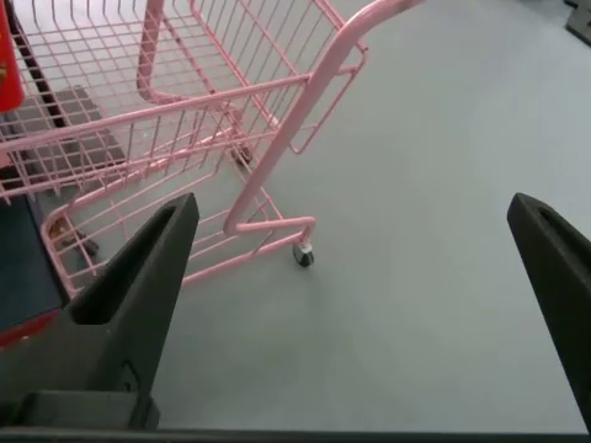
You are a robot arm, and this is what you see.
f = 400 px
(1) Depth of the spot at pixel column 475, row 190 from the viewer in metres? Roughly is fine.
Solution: 1.4 meters.
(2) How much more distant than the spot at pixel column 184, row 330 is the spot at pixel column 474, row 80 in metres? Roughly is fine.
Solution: 0.7 meters.
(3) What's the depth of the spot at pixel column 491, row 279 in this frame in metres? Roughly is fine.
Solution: 1.3 meters.
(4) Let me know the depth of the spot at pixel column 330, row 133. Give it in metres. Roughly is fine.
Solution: 1.4 meters.
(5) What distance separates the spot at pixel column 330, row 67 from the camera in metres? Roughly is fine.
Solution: 0.5 meters.
